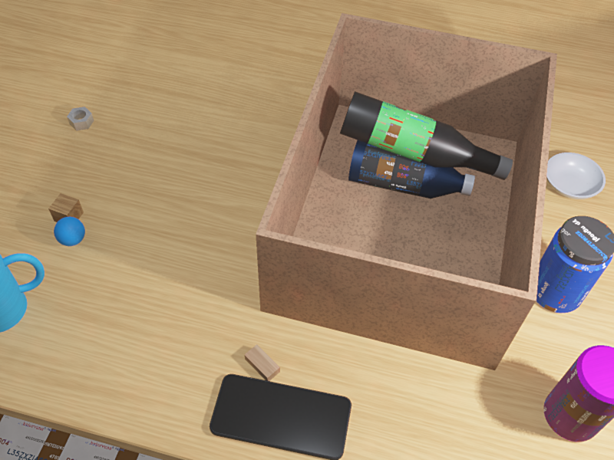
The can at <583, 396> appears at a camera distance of 713 mm.
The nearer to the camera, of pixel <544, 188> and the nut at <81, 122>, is pixel <544, 188>.
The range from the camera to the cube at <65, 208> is 933 mm.
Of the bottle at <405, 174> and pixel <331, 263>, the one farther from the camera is the bottle at <405, 174>.
